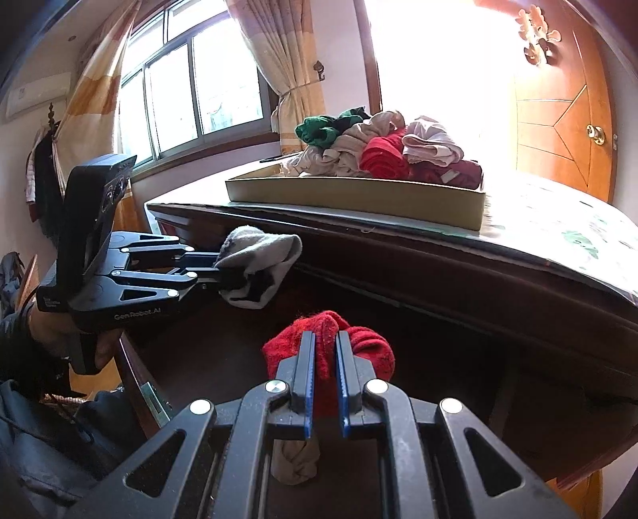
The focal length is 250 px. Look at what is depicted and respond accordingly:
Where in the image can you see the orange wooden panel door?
[566,132]

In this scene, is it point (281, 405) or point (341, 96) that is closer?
point (281, 405)

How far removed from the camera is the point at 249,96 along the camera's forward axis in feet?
3.635

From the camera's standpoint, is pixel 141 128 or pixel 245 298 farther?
pixel 141 128

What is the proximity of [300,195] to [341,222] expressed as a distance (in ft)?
0.227

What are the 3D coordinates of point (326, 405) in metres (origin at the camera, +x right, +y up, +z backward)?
(0.002, -0.057, -0.099)

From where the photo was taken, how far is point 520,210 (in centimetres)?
18.5

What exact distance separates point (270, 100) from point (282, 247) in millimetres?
1328

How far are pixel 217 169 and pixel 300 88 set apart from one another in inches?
27.84

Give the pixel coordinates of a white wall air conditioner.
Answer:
(38,94)

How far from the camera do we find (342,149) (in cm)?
28.4

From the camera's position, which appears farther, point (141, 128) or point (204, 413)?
point (141, 128)

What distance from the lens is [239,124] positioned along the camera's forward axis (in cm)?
117.4

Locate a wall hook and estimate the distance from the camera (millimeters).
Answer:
(319, 67), 903 millimeters

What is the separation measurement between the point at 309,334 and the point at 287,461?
9.6 cm

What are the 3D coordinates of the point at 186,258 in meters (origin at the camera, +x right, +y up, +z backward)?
(-0.096, 0.013, -0.157)

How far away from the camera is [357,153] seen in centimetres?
27.4

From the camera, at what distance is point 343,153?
0.940 ft

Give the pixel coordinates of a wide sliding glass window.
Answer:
(188, 88)

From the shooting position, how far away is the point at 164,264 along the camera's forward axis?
15.3 centimetres

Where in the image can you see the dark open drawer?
(439, 359)

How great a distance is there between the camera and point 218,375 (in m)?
0.229
